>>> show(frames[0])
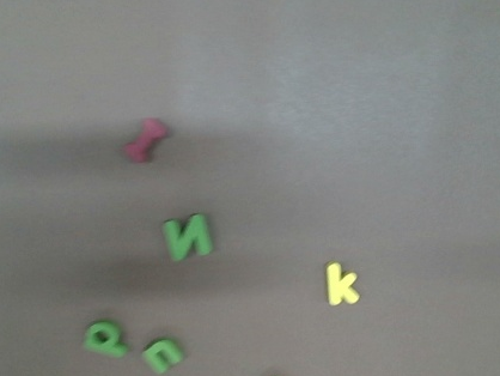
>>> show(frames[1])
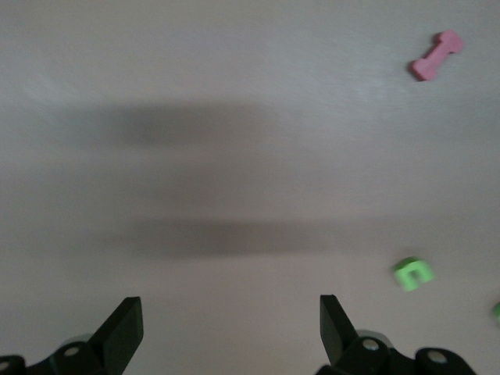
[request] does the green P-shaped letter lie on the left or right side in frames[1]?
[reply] right
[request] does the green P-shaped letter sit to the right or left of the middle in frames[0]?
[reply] left
